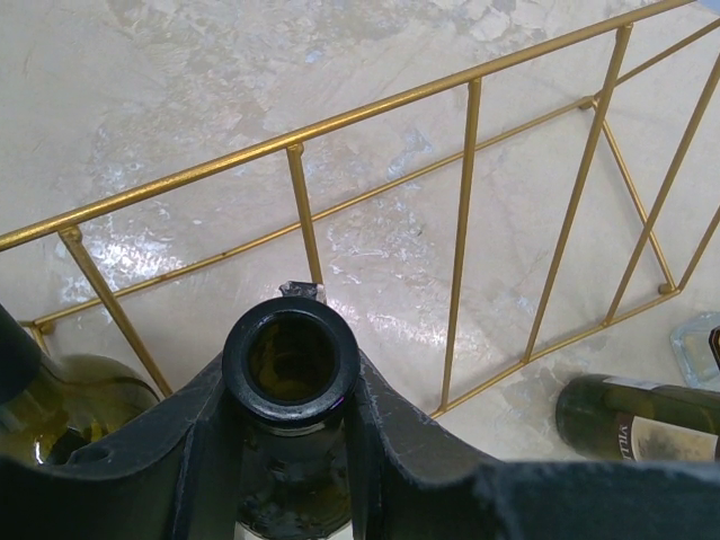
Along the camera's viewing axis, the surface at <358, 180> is 407 millimeters out.
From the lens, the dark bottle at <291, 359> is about 122 millimeters away.
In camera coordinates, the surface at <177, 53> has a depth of 373 millimeters.
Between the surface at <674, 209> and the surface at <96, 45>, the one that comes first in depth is the surface at <96, 45>.
